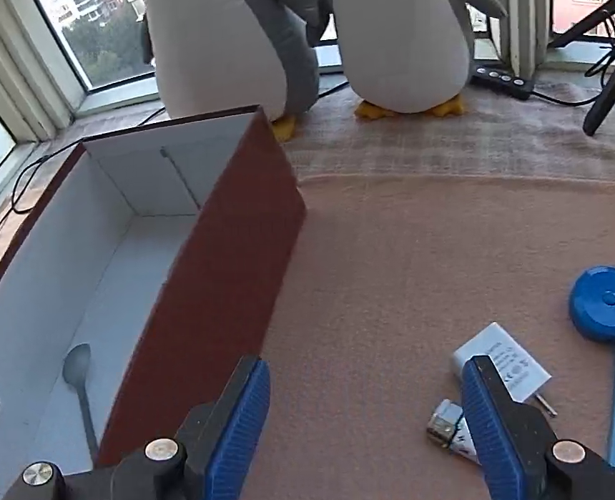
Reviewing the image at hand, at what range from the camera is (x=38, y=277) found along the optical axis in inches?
12.21

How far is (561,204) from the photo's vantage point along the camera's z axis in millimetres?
284

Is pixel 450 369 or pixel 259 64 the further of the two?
pixel 259 64

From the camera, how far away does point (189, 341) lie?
215 mm

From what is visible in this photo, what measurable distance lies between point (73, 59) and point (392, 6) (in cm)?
56.8

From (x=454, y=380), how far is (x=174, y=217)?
0.932ft

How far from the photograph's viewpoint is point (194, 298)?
0.724 feet

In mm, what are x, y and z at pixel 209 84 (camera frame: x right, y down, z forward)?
(-98, -160, 402)

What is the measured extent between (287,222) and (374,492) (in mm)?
192

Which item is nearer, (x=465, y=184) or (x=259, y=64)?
(x=465, y=184)

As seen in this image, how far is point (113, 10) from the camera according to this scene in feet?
1.763

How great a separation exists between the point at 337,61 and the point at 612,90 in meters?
0.302

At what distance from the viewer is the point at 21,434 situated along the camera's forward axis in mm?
281

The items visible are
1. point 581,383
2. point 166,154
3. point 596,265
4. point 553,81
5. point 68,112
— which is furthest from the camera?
point 68,112

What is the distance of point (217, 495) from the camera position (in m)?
0.073

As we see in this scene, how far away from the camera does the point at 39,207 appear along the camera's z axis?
0.310 m

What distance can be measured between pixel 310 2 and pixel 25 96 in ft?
1.741

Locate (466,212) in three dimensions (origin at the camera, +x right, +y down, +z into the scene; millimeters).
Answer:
(115, -27, 306)

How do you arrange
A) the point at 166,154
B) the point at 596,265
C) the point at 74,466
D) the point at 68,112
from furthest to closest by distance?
the point at 68,112, the point at 166,154, the point at 74,466, the point at 596,265

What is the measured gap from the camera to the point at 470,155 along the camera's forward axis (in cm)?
34.3

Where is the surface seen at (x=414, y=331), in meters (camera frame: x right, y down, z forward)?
(0.065, 0.050, 0.261)

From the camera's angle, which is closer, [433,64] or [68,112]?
[433,64]
